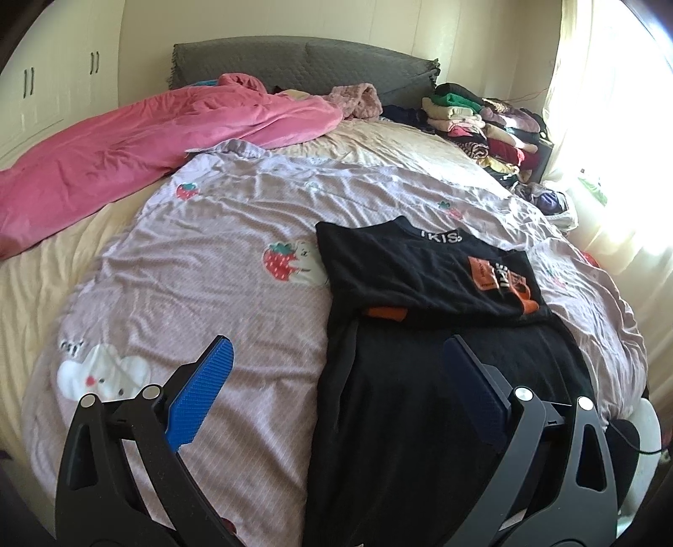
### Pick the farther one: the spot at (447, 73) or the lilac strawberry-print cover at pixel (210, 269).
the spot at (447, 73)

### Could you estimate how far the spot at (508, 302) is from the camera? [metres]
approx. 0.318 metres

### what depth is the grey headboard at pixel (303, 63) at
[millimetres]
approx. 1505 millimetres

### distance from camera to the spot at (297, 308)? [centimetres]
approx. 28.4 centimetres

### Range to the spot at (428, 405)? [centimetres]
approx. 20.0 centimetres

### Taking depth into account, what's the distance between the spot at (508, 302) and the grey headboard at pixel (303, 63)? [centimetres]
approx. 205.4 centimetres

